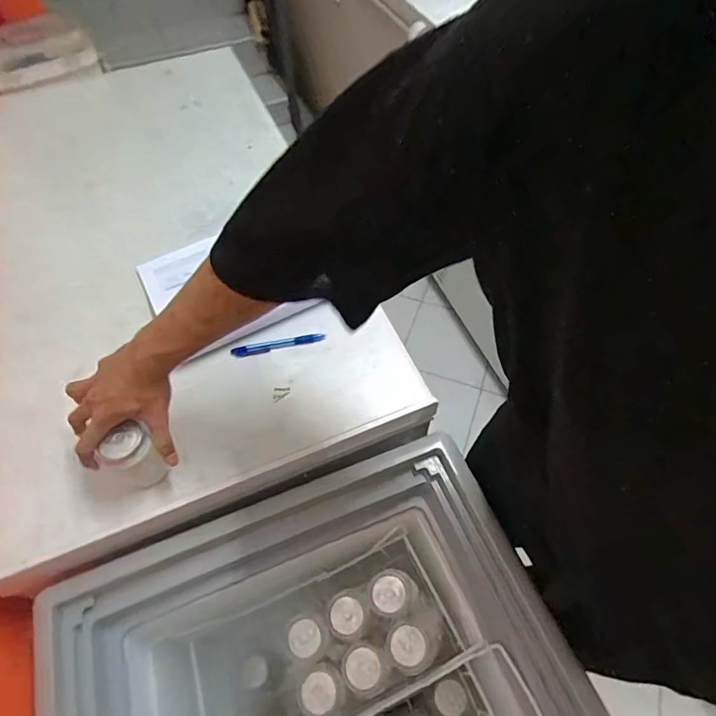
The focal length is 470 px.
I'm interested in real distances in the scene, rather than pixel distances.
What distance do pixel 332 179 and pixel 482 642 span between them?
56.7 cm

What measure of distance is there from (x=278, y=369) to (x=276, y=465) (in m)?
0.140

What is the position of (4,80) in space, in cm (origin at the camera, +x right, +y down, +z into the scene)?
(-80.1, -63.0, 107.0)

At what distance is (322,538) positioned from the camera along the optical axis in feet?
2.123

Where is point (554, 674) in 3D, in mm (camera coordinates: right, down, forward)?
(237, 380, 567)

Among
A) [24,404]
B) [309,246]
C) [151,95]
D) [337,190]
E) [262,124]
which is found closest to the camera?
[337,190]

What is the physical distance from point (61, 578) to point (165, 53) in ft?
6.564

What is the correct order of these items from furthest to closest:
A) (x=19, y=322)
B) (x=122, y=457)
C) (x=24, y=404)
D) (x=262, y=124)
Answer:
1. (x=262, y=124)
2. (x=19, y=322)
3. (x=24, y=404)
4. (x=122, y=457)

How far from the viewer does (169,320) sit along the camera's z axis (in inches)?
18.85

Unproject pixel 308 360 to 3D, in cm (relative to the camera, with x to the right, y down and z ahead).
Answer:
(-7.3, 0.4, 68.6)

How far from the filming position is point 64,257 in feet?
2.639

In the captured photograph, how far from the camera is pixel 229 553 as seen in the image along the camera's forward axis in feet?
1.995

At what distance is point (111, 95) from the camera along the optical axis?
1.111 m

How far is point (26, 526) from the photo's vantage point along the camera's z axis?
0.578m

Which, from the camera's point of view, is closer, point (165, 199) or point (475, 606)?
point (475, 606)

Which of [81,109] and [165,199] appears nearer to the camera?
[165,199]

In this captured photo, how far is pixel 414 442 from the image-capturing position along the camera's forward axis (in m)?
0.662

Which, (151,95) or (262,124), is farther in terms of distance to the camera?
(151,95)

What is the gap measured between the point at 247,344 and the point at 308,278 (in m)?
0.275

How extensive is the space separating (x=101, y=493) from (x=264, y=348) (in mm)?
283

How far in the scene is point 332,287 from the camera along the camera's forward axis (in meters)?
0.459

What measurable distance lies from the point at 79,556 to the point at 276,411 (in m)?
0.292

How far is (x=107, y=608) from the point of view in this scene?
22.55 inches
